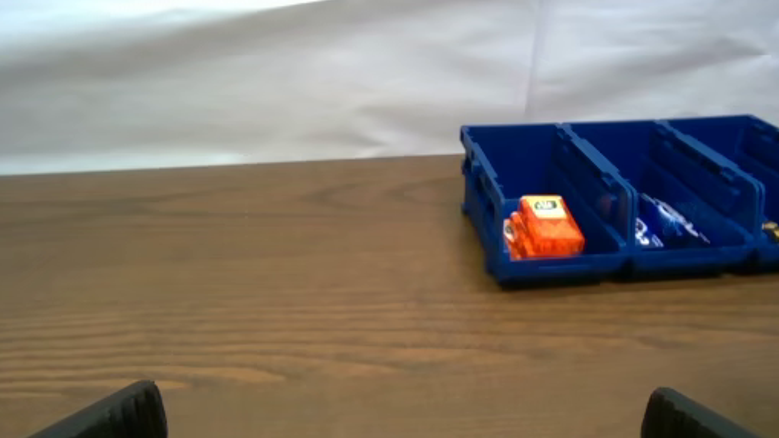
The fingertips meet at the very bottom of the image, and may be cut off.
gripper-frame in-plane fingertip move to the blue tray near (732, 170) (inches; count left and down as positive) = [-10, 2]
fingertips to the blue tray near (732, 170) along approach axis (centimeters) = 31
